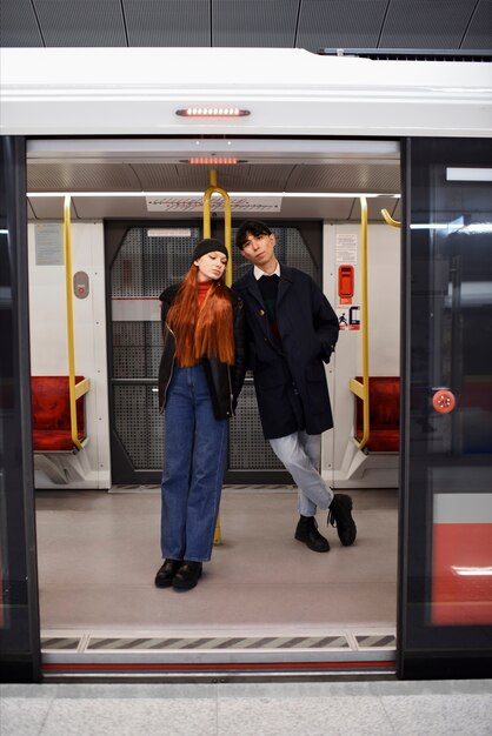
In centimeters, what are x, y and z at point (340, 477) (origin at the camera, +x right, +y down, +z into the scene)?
(72, 84, 516)

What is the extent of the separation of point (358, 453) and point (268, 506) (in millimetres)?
806

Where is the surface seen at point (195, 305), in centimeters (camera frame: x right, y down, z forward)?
(-24, -31, 329)

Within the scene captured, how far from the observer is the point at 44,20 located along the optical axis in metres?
5.89

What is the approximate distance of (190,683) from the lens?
2557 mm

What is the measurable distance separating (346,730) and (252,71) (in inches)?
92.8

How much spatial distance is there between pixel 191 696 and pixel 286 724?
373 millimetres

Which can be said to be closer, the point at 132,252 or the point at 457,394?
the point at 457,394

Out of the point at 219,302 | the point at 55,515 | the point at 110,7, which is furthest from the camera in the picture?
the point at 110,7

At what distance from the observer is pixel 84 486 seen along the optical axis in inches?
202

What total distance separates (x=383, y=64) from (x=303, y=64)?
0.30 m

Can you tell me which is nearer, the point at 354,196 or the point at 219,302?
the point at 219,302

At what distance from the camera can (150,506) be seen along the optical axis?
476 cm

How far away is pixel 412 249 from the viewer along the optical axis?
2535mm

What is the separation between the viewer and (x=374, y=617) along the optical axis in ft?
9.95

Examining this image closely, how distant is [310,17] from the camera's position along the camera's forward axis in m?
5.92

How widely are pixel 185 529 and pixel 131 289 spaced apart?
2277 millimetres

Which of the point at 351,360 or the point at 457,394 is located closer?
the point at 457,394

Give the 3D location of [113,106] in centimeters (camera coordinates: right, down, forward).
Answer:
(-48, -95, 246)

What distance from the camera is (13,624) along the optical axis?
2576 mm

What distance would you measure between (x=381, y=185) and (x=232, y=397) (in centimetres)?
190

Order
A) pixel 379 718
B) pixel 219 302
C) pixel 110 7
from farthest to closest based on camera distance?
pixel 110 7, pixel 219 302, pixel 379 718

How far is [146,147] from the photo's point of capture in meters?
2.57
